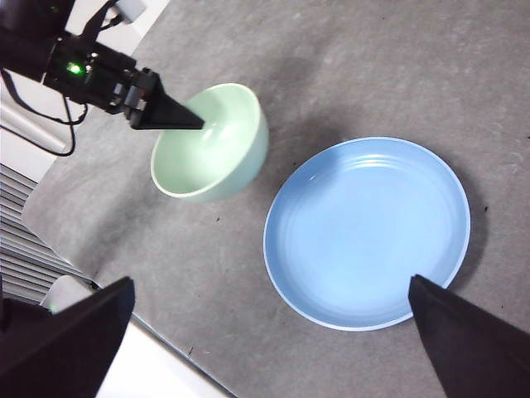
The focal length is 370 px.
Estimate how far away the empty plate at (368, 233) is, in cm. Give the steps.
Physical size ≈ 19.5 cm
Edge pixels: (285, 300), (447, 165)
Size in pixels = √((447 - 285)² + (300 - 165)²) = 211 px
Distance = focal length · physical size / size in pixels = 370 · 19.5 / 211 = 34.2 cm
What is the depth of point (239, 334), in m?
0.390
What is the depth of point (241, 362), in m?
0.375
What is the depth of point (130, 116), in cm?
38.6
